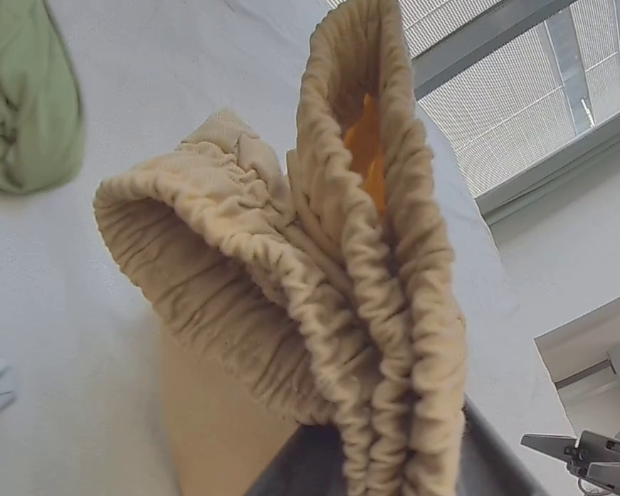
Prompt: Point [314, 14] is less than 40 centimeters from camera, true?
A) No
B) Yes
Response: A

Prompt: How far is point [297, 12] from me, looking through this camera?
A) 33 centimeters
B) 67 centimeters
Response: B

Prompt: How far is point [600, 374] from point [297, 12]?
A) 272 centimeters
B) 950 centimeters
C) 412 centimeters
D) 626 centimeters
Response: A

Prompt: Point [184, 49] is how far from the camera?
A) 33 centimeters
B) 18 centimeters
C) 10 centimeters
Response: A

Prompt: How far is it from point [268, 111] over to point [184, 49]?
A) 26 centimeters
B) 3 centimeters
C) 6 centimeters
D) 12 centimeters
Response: D

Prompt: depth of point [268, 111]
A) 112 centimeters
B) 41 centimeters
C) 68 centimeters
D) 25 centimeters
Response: B

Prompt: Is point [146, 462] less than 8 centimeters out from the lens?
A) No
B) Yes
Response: A

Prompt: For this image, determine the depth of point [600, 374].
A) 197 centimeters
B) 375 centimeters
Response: A

